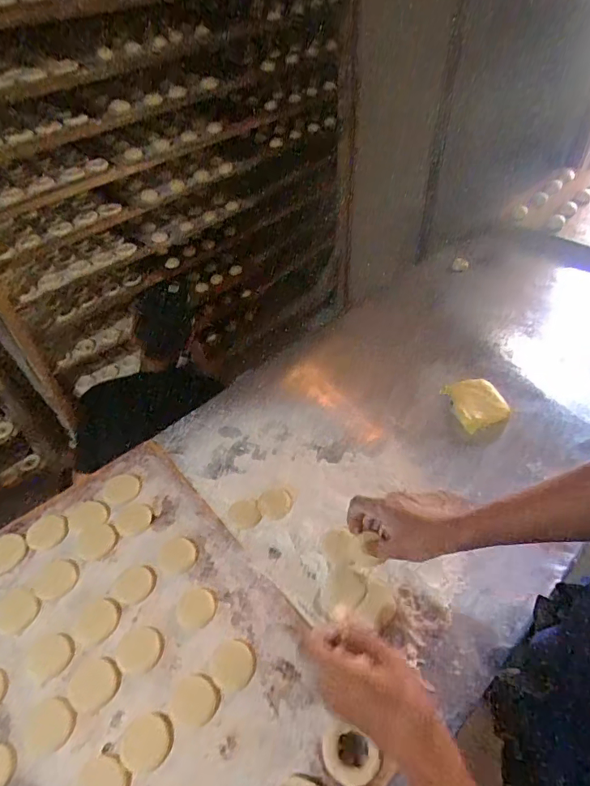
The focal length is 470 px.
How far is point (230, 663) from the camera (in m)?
0.590
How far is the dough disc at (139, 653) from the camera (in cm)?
60.1
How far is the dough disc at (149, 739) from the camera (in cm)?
53.6
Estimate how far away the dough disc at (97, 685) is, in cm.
57.7
